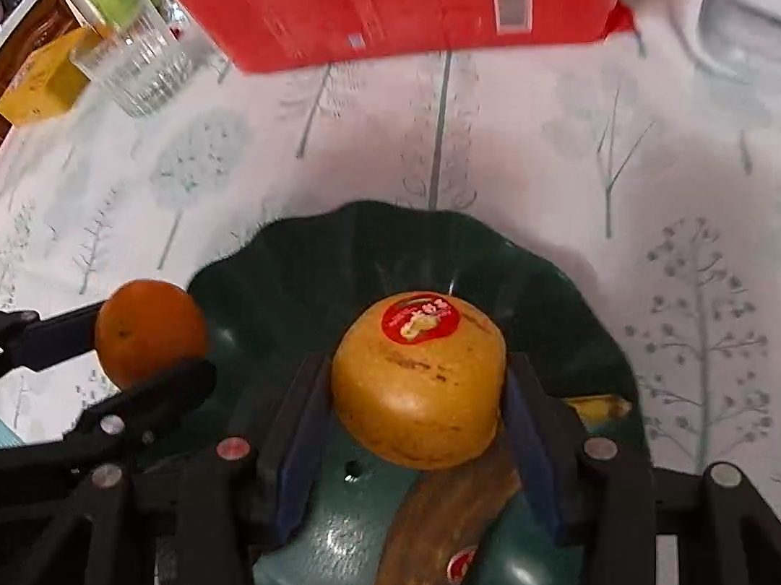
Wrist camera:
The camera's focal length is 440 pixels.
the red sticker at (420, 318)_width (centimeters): 2
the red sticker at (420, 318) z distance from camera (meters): 0.11
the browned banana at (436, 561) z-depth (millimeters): 126
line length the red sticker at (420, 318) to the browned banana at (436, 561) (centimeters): 9
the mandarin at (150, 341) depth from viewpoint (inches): 5
